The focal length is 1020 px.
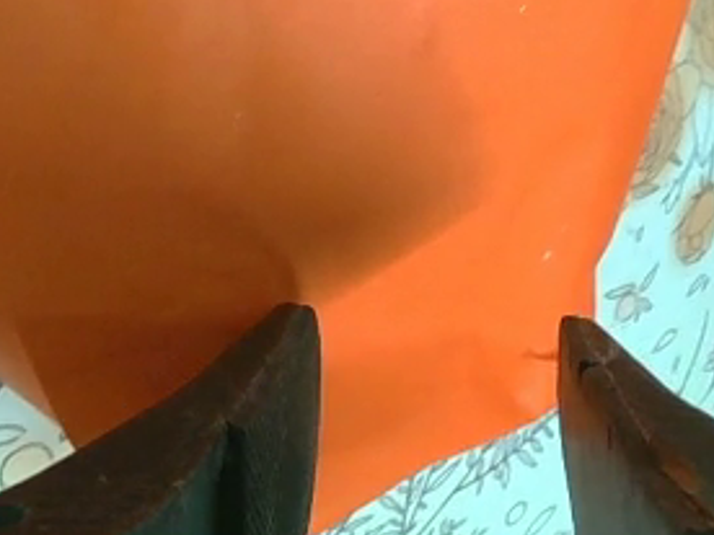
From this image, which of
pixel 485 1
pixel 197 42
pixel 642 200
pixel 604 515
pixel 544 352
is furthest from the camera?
pixel 642 200

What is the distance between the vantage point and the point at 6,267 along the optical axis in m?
0.132

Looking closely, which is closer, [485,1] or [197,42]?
[197,42]

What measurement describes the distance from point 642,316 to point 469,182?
95 mm

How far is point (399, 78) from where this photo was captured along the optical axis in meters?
0.154

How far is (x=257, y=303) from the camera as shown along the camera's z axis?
154mm

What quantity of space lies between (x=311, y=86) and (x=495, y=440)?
0.111m

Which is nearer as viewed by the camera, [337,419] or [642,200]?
[337,419]

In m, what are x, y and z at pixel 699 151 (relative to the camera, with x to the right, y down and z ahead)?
(0.083, -0.028, 0.239)

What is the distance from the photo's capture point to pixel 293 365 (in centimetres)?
12.5

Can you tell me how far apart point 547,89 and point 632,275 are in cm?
7.8

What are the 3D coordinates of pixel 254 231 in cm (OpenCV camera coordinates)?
(-1.5, -0.5, 14.9)

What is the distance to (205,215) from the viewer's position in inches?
5.60

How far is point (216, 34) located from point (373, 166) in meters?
0.035

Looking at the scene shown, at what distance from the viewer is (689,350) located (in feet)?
0.875

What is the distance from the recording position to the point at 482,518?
234 millimetres

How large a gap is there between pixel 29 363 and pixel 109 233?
0.021 metres

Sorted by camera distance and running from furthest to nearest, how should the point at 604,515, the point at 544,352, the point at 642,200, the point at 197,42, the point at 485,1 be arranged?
the point at 642,200, the point at 544,352, the point at 485,1, the point at 197,42, the point at 604,515

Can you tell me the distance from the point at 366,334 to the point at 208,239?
3.9 centimetres

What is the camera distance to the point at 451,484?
0.726ft

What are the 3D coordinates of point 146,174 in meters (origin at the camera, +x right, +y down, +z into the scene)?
(-0.028, -0.012, 0.135)

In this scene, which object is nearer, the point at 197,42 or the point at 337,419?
the point at 197,42

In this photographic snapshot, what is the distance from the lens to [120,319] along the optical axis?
14.3 centimetres
